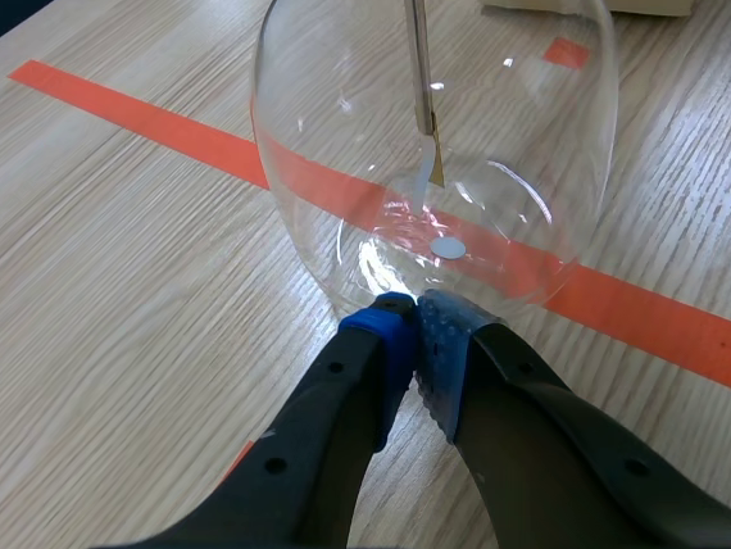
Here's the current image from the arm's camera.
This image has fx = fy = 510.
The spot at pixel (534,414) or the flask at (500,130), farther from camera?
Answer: The flask at (500,130)
